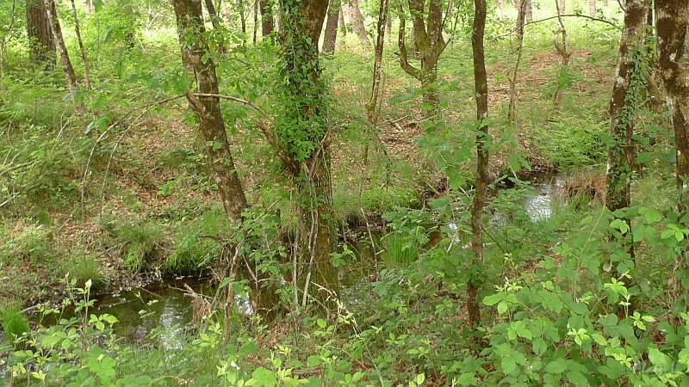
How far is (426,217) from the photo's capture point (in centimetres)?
440

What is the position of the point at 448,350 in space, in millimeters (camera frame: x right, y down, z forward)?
(793, 1201, 3828)

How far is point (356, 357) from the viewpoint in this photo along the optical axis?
3.41 metres

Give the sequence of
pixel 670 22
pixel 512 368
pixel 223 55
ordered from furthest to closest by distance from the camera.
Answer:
pixel 223 55, pixel 670 22, pixel 512 368

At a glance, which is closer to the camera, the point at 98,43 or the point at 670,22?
the point at 670,22

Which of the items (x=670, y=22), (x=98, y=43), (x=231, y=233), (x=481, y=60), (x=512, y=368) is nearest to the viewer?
(x=512, y=368)

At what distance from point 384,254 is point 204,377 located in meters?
3.64

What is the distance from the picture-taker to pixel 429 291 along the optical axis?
4430 millimetres

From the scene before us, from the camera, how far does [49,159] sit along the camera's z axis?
8312mm

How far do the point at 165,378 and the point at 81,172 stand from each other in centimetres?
694

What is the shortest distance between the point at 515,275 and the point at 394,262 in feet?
7.84

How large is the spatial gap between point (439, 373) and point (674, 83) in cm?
253

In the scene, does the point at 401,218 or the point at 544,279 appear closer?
the point at 544,279

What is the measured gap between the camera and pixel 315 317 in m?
4.16

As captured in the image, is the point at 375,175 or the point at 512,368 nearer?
the point at 512,368

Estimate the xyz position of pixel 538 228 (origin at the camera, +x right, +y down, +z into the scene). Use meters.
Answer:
(1.67, 0.30, 4.32)

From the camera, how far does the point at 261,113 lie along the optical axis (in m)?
4.43

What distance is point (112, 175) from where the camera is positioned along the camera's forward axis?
9.47 m

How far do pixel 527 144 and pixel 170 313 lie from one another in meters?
8.30

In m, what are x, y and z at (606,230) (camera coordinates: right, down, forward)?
(1.72, 0.24, 3.28)

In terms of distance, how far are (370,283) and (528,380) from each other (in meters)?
3.01

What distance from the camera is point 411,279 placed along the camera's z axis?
4695mm

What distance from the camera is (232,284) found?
381cm
